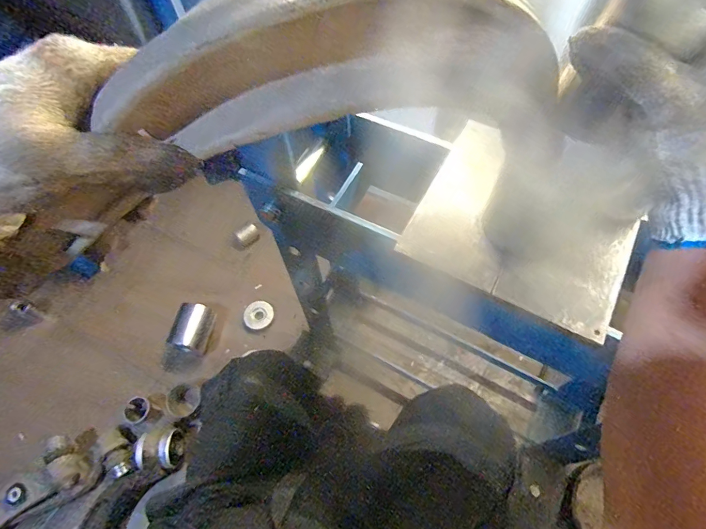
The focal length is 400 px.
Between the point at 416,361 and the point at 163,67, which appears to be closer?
the point at 163,67

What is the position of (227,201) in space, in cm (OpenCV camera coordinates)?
(-36.1, -18.1, 116.0)

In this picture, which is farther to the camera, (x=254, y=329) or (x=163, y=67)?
(x=254, y=329)

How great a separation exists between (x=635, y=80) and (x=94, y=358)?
1.254 metres

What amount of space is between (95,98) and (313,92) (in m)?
0.105

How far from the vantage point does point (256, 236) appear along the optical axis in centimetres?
111.9

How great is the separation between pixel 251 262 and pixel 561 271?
864mm

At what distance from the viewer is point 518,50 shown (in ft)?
0.725

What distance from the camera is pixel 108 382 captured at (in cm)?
106.4

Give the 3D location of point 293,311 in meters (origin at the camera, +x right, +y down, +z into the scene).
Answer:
(-0.150, 0.119, 1.016)

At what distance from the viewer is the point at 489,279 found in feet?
1.239

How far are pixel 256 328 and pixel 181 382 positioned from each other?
208 millimetres

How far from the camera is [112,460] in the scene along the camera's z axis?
0.853m

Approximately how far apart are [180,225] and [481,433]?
960 millimetres

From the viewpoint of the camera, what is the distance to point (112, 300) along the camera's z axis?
1.102 metres

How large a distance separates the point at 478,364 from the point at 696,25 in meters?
0.836

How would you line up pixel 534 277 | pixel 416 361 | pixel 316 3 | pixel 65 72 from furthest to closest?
pixel 416 361 > pixel 534 277 > pixel 65 72 > pixel 316 3

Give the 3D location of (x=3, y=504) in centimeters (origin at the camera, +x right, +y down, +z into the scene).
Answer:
(-67.7, 46.7, 78.5)

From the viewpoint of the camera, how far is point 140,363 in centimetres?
107.0

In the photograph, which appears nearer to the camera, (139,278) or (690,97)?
(690,97)

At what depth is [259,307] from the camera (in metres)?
1.034

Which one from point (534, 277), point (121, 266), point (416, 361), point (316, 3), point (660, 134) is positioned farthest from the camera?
point (121, 266)

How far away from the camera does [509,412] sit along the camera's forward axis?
2.888 ft
